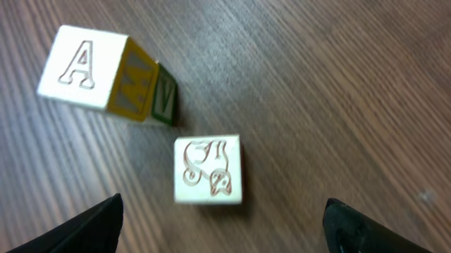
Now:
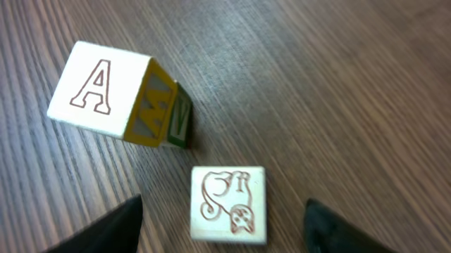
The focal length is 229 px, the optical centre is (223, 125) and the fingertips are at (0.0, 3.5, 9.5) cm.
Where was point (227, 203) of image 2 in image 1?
[206, 169]
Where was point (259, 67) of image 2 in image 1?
[239, 47]
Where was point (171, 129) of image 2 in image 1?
[155, 106]
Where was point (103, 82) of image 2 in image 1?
[87, 60]
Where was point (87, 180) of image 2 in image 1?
[84, 160]
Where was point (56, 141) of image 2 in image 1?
[52, 126]
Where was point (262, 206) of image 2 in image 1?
[238, 170]
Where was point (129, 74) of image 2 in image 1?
[109, 52]
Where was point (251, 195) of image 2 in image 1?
[228, 160]
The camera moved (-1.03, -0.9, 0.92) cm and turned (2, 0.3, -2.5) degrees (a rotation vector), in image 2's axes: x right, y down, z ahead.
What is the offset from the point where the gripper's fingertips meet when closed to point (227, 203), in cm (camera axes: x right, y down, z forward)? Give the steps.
Same point in image 1: (206, 169)
Lens distortion: small
Corrected for the turn = (206, 169) rotated by (-2, -0.3, 2.5) degrees = (203, 177)
Disparity in y = 177 - 203 = -26 px
Pixels from centre = 177 - 125 = 52 px
Depth = (focal length * move down - pixels from centre * move ahead) / disparity = (229 * (-0.9) - 52 * 0.92) / (-26) = (-206.1 - 47.84) / (-26) = -253.94 / (-26) = 9.8 cm
Right of the camera = (x - centre x) * depth / focal length = (227 - 223) * 9.8 / 229 = 0.2 cm
Down from the camera = (y - centre y) * depth / focal length = (203 - 125) * 9.8 / 229 = 3.3 cm
Offset = (right, down, depth) - fingertips = (0.2, 3.3, 9.8) - (0.0, 3.5, 9.5) = (0.2, -0.2, 0.3) cm
Between the fingers? yes
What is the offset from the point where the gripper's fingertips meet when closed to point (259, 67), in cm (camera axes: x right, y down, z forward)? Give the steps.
Same point in image 1: (239, 47)
Lens distortion: small
Corrected for the turn = (239, 47) rotated by (-2, -0.3, 2.5) degrees = (241, 57)
Disparity in x = 241 - 259 = -18 px
Pixels from centre = 241 - 223 = 18 px
Depth = (focal length * move right - pixels from centre * move ahead) / disparity = (229 * (-1.03) - 18 * 0.92) / (-18) = (-235.87 - 16.56) / (-18) = -252.43 / (-18) = 14.0 cm
Right of the camera = (x - centre x) * depth / focal length = (259 - 223) * 14.0 / 229 = 2.2 cm
Down from the camera = (y - centre y) * depth / focal length = (67 - 125) * 14.0 / 229 = -3.5 cm
Offset = (right, down, depth) - fingertips = (2.2, -3.5, 14.0) - (0.0, 3.5, 9.5) = (2.2, -7.0, 4.5) cm
Between the fingers? no
